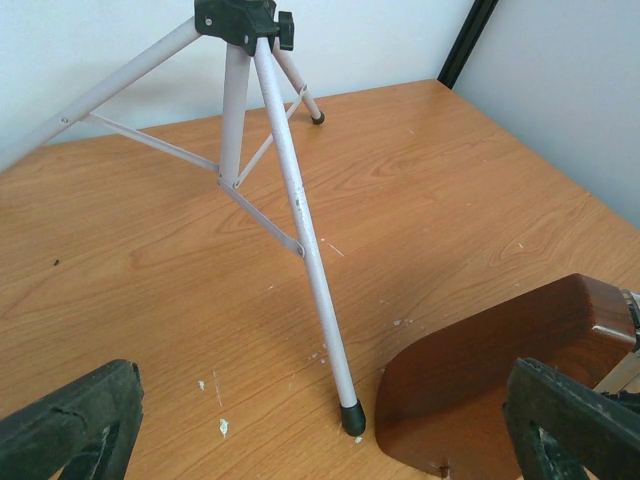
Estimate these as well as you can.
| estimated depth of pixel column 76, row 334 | 32 centimeters |
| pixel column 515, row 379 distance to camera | 9 centimeters |
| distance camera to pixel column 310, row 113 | 56 centimeters |
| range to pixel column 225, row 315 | 36 centimeters |
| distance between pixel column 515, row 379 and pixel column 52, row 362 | 34 centimeters |
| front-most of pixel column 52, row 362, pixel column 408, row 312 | pixel column 52, row 362 |
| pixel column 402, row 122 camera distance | 67 centimeters |
